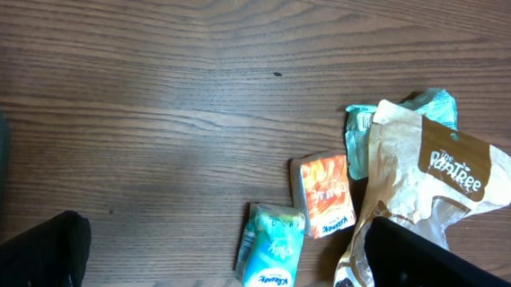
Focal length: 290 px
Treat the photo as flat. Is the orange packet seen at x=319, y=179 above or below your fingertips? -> above
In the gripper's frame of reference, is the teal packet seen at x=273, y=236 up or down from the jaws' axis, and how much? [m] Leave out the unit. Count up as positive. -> -0.128
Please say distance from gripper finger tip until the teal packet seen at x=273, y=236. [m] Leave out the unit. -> 0.179
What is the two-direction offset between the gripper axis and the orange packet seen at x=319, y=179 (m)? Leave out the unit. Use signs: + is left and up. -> (-0.089, -0.095)
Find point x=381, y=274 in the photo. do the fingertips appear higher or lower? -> higher
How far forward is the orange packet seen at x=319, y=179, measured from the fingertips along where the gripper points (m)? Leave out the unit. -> 0.155
